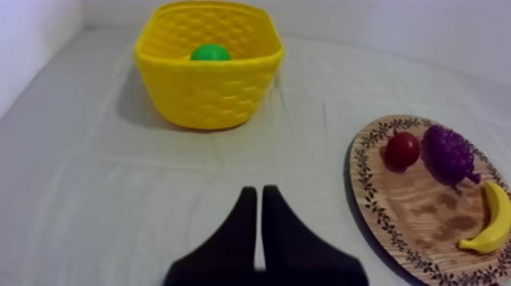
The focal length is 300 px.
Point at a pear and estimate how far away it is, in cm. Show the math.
Location: (211, 52)
Endpoints: (193, 52), (228, 52)
Span in the image = 228 − 193 = 35 px
Real span ≈ 5.5 cm
Depth = focal length × real span / span in the image = 300 × 5.5 / 35 = 47.1 cm
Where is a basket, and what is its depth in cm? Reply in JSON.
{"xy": [207, 84], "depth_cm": 33.3}
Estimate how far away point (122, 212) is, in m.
0.312
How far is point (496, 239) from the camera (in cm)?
27.5
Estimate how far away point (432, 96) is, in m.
0.554
